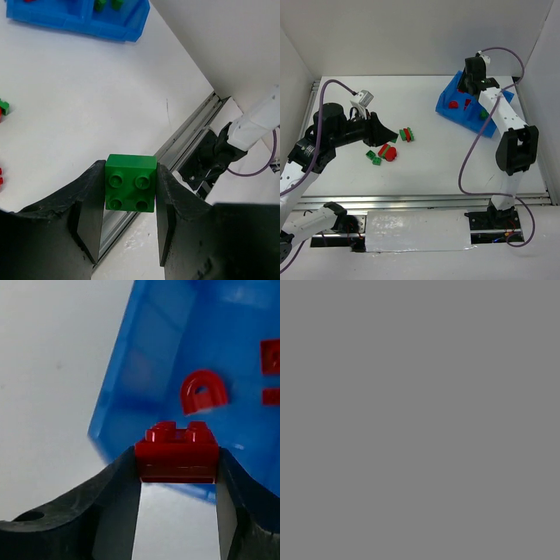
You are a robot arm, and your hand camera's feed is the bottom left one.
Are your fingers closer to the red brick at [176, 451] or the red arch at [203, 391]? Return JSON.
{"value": "red brick"}
